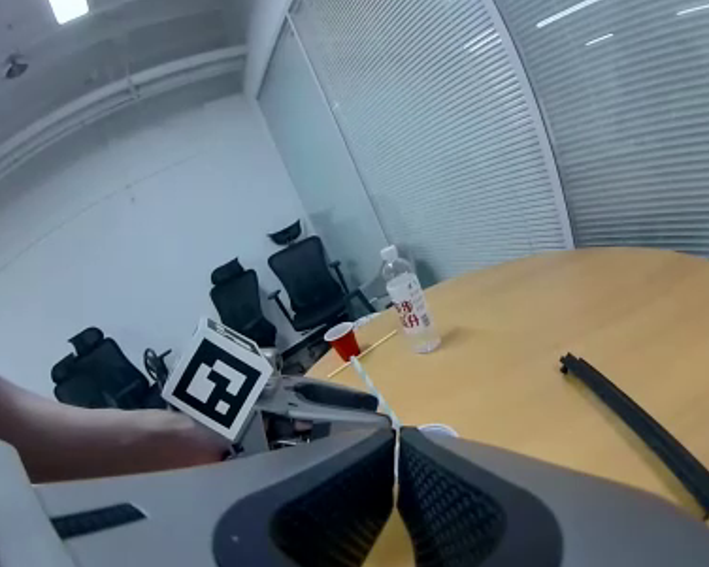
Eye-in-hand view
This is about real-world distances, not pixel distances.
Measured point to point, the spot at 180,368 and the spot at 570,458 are 38.0 centimeters apart.
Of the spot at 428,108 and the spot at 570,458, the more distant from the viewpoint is the spot at 428,108.
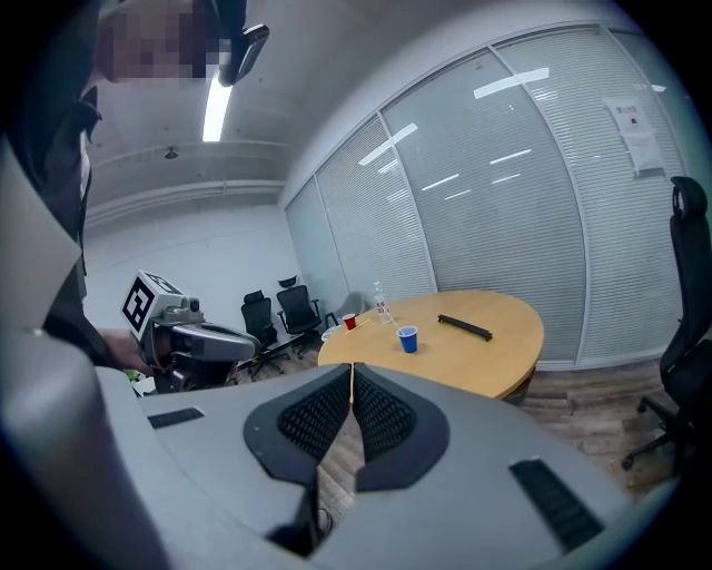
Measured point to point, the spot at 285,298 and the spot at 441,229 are 243.9 centimeters apart.
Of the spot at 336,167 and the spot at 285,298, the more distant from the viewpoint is the spot at 285,298.
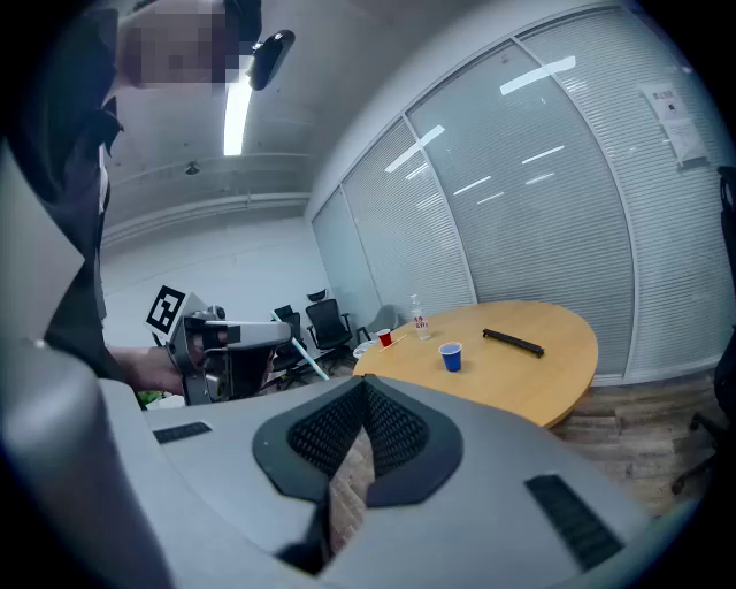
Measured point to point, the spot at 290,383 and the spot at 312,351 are 61.6 centimeters apart.
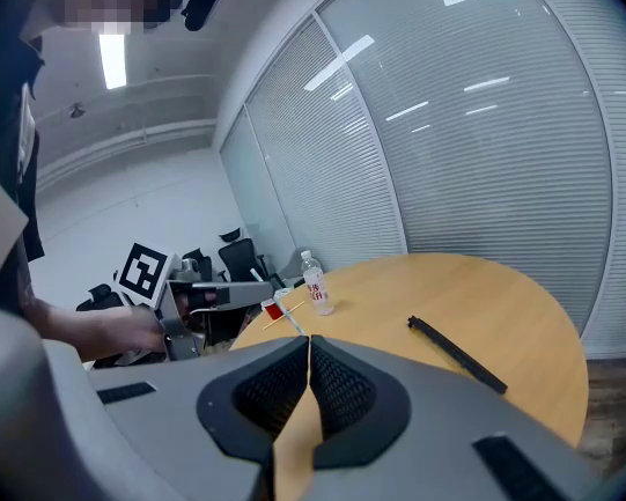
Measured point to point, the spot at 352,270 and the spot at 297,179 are 89.9 centimeters apart.
